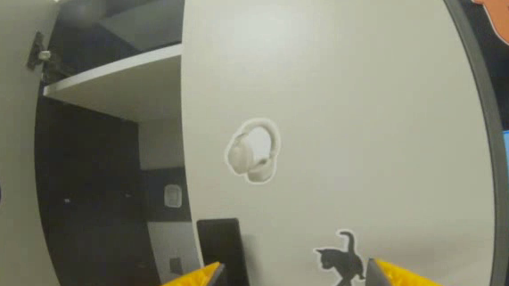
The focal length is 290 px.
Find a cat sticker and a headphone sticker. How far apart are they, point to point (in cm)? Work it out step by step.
Cat sticker: at (337, 259), depth ≈ 20.2 cm
Headphone sticker: at (253, 146), depth ≈ 21.2 cm
Gap across the image ≈ 11.7 cm
Depth gap = 21.2 - 20.2 = 1.0 cm
Straight-line distance = √(gap across the image² + depth gap²) = √(11.7² + 1.0²) = 11.7 cm
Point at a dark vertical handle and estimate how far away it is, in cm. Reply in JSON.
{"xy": [217, 231], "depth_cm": 17.2}
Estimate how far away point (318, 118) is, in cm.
21.3
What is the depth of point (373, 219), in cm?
20.4
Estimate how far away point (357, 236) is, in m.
0.203
